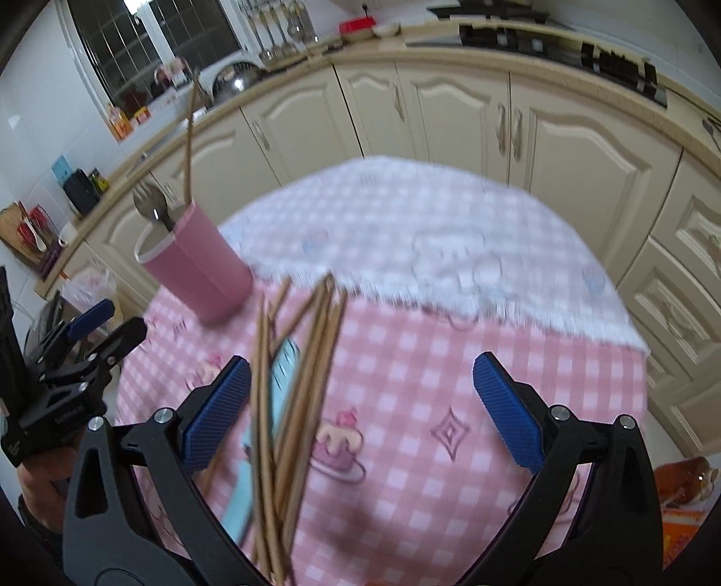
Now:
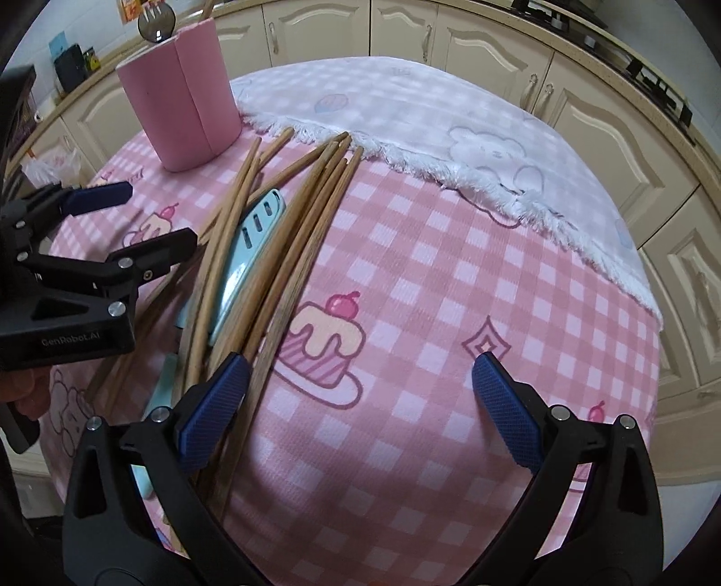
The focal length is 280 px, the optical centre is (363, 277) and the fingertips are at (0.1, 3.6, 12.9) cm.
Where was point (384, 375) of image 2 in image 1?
[378, 460]
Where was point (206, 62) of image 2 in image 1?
[206, 246]
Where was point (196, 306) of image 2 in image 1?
[256, 434]
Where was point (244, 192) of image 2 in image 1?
[267, 346]
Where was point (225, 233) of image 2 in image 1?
[262, 378]
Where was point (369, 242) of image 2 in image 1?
[358, 370]
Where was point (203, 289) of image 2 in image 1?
[258, 422]
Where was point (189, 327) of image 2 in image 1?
[255, 447]
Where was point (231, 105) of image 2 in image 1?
[237, 264]
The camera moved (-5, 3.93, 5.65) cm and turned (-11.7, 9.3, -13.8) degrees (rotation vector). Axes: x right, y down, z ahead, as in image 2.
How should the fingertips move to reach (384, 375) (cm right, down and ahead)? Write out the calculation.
In image 1: (378, 460)
Lens distortion: too large to triangulate
Depth by eye ≈ 11.4 cm
Right of the camera ≈ 0.9 cm
Down from the camera ≈ 4.2 cm
From the fingertips = (right, down, depth) - fingertips = (0.9, 4.2, 11.4) - (0.1, 3.6, 12.9) = (0.8, 0.6, -1.5) cm
Would the fingertips close on that exact spot? yes
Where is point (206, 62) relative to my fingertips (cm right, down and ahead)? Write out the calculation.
In image 1: (206, 246)
Lens distortion: too large to triangulate
Depth by eye ≈ 12.3 cm
Right of the camera ≈ -10.7 cm
Down from the camera ≈ -14.6 cm
From the fingertips = (right, down, depth) - fingertips = (-10.7, -14.6, 12.3) - (0.1, 3.6, 12.9) = (-10.8, -18.2, -0.6) cm
Would the fingertips close on that exact spot? no
